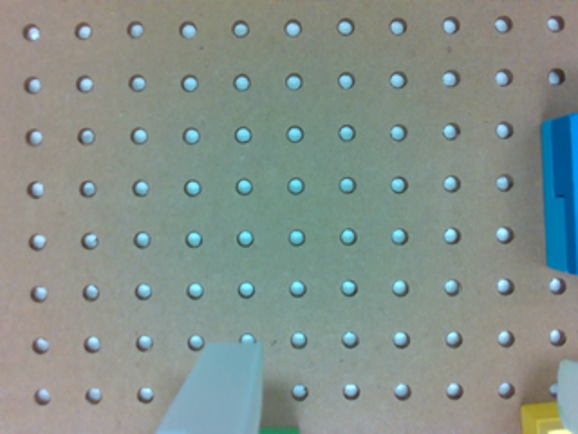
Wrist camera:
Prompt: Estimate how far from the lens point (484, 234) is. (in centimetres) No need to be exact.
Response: 26

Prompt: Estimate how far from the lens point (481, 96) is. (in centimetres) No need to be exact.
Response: 26

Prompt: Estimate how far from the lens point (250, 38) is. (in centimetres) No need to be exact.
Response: 26

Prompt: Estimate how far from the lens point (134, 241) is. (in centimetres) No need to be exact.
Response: 26

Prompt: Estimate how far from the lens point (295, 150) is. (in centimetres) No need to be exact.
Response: 26

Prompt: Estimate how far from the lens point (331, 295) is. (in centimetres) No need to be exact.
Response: 26

